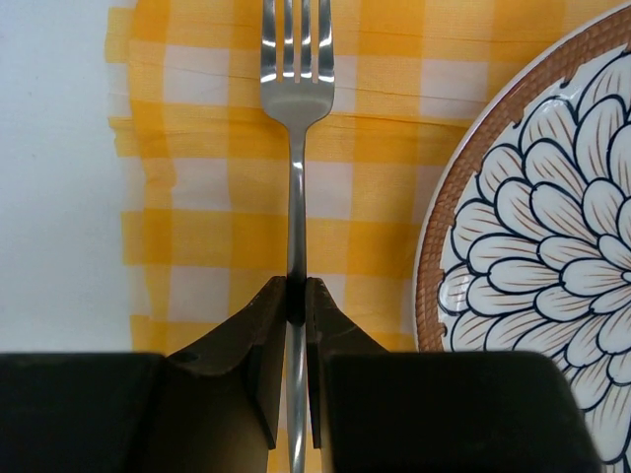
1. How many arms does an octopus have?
An octopus has eight arms.
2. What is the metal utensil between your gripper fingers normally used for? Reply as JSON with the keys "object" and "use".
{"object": "fork", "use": "picking up and eating food"}
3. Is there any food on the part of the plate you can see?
No, none is visible.
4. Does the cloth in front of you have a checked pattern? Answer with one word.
Yes
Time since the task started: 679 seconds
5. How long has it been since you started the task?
It has been 679 seconds since I started the task.
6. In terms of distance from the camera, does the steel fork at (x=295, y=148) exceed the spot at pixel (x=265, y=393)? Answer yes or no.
Yes
